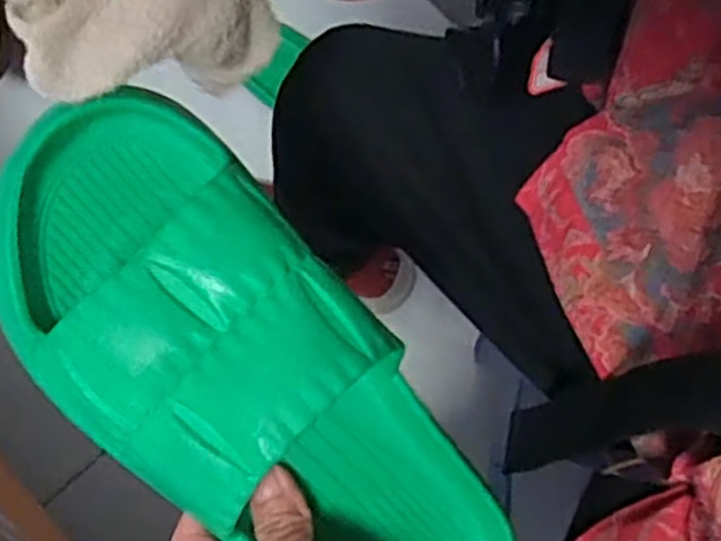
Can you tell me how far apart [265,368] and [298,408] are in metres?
0.017

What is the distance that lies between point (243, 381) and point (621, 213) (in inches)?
7.31

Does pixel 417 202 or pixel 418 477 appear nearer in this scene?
pixel 418 477

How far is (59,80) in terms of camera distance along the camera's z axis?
0.272 metres

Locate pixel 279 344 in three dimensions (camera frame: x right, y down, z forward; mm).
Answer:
(-26, 24, 274)

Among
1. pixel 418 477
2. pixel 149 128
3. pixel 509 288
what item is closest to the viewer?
pixel 149 128

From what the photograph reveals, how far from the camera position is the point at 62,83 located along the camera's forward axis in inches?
10.72

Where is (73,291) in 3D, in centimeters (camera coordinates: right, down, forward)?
(-10.2, 0.7, 29.9)

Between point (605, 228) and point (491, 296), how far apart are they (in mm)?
80

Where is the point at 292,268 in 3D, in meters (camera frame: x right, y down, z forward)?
(-0.023, -0.001, 0.287)

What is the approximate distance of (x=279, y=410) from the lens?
270 mm

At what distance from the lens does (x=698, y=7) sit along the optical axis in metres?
0.296

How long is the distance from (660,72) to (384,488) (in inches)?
7.71

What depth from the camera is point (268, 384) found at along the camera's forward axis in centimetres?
27.1

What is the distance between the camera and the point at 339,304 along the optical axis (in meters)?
0.288

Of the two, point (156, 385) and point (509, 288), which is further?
point (509, 288)

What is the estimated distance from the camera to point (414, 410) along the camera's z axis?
0.335 m

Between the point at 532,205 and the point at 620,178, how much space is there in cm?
4.3

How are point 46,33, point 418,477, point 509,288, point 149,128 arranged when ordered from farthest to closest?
point 509,288
point 418,477
point 149,128
point 46,33

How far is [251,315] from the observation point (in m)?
0.277

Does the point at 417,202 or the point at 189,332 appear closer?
the point at 189,332

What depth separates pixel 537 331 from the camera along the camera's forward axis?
0.419 m
